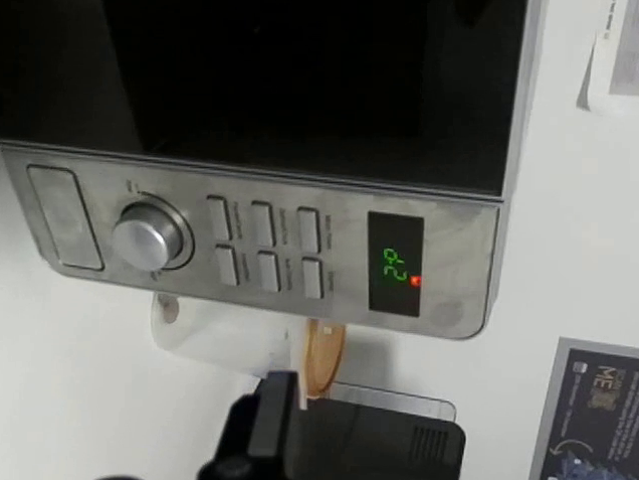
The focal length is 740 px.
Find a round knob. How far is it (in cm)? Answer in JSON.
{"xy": [149, 233], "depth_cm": 34.5}
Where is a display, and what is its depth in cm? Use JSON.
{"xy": [394, 231], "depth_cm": 31.2}
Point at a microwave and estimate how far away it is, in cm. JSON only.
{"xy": [256, 101], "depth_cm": 29.4}
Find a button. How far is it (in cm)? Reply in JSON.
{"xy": [309, 218], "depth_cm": 32.4}
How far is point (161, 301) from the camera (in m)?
0.582
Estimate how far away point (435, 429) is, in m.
0.777
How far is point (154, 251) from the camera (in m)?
0.354
